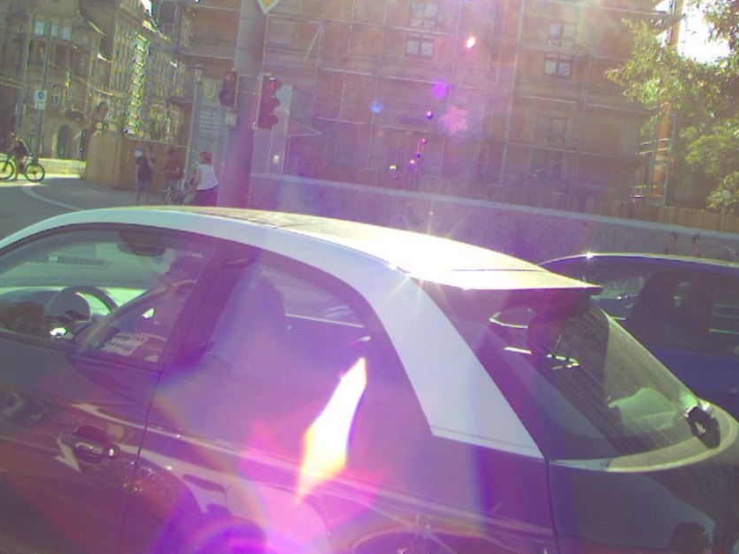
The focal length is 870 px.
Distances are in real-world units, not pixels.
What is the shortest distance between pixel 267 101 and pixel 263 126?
38 centimetres

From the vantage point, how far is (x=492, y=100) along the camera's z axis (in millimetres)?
37377

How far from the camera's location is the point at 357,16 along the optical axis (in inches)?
1442

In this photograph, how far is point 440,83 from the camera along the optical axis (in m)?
35.7

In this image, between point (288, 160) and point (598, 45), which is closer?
point (288, 160)

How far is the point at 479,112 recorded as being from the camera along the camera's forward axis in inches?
1425

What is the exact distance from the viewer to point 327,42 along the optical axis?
37.6m

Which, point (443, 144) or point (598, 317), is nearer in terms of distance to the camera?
point (598, 317)

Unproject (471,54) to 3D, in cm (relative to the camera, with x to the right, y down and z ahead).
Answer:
(439, -925, 3662)

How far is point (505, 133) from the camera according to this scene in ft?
123

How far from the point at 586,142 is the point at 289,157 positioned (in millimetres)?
14816

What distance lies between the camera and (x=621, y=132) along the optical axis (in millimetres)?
37360

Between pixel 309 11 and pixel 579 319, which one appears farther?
pixel 309 11

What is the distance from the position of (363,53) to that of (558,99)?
8534 millimetres

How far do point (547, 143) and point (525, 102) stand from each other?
6.62 feet

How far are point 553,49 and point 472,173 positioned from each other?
6133 mm

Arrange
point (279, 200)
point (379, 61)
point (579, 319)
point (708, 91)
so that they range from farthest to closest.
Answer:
point (379, 61)
point (279, 200)
point (708, 91)
point (579, 319)

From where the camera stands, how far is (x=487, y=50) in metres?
36.5

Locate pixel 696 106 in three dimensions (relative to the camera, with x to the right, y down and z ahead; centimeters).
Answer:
(395, -197, 1021)

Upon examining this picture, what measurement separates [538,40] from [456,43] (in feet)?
13.5

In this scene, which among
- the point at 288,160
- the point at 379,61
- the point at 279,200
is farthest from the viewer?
the point at 379,61

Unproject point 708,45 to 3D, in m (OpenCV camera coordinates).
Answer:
(3.81, -2.50, 9.44)

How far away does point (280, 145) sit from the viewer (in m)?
28.9
